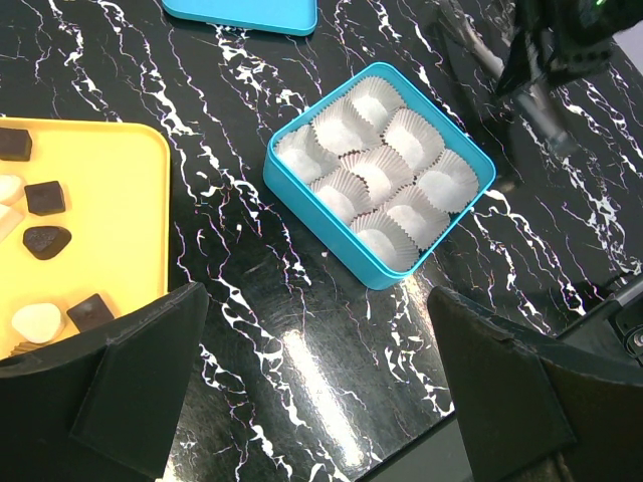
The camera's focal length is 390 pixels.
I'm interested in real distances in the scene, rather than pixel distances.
distance point (567, 294) to point (334, 49): 41.2 cm
depth to point (567, 294): 45.8 cm
camera-to-point (334, 49) distance: 49.3 cm
point (473, 447) z distance from camera: 10.9 cm
point (244, 294)-to-point (441, 76) depth gap: 14.9 cm
point (147, 37) depth value: 43.6 cm
point (111, 46) distance to camera: 42.3 cm
